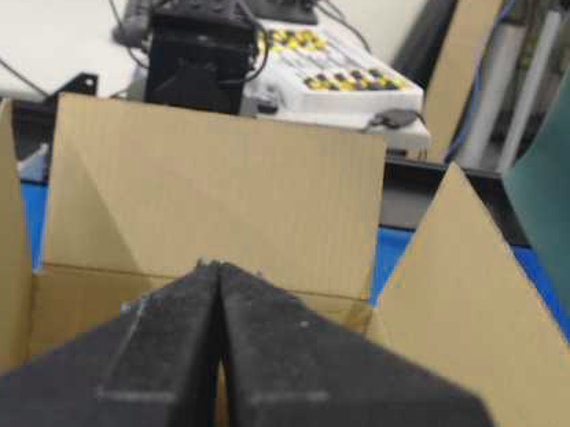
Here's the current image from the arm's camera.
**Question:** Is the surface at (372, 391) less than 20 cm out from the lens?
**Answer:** yes

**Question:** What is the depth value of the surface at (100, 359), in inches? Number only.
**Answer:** 4.3

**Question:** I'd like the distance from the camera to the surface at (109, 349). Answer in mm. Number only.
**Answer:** 112

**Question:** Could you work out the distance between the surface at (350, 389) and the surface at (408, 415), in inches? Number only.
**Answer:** 0.3

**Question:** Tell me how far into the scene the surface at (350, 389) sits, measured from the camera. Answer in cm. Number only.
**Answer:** 9.8

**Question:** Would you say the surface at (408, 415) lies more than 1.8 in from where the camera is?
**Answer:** yes

